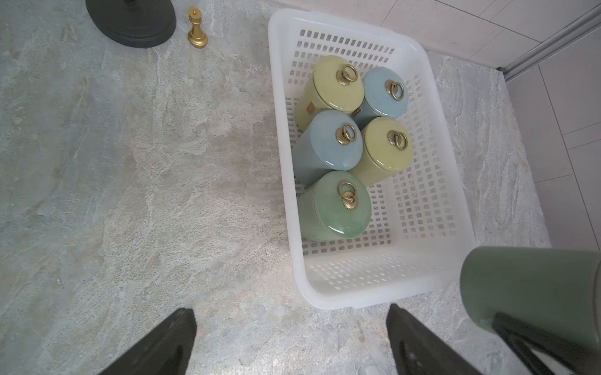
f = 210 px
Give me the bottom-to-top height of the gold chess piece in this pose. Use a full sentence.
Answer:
As it sits, the gold chess piece is 45 mm tall.
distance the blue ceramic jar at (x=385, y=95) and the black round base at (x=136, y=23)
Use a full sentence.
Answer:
A string stretched from the blue ceramic jar at (x=385, y=95) to the black round base at (x=136, y=23) would measure 368 mm.
